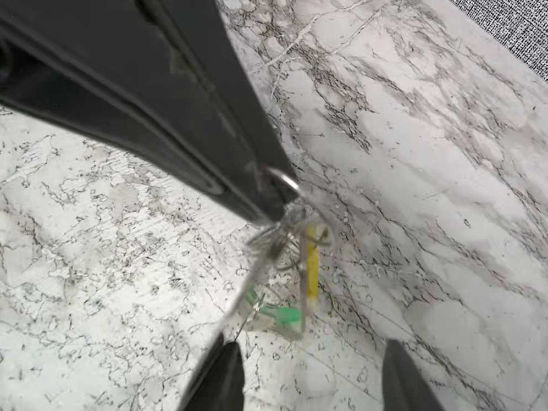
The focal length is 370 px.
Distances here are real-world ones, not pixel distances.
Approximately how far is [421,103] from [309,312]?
0.876 feet

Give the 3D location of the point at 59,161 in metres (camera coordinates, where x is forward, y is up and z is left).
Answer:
(0.320, 0.036, 0.172)

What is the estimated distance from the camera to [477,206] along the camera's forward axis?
1.143ft

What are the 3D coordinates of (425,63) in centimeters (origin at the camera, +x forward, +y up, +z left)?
(44.5, 17.5, -19.9)

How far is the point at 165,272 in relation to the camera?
0.948ft

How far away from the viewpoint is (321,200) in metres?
0.33

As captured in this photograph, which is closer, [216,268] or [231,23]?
[216,268]

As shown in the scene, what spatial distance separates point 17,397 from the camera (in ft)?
0.81

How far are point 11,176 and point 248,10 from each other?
0.30 meters

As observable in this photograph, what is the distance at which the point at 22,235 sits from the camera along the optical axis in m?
0.29

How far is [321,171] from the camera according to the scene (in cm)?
34.6

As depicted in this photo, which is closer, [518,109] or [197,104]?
[197,104]

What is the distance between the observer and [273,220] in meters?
0.08

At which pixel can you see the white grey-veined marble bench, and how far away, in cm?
(488, 177), 36.8 cm

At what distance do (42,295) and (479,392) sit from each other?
0.31 meters

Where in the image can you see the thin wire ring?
(286, 179)

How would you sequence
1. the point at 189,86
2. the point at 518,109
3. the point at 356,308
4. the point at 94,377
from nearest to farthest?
the point at 189,86
the point at 94,377
the point at 356,308
the point at 518,109

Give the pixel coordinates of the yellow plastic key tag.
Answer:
(312,265)

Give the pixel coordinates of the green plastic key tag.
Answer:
[287, 317]

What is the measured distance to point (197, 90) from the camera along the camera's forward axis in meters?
0.07

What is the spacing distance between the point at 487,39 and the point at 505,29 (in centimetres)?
5.6
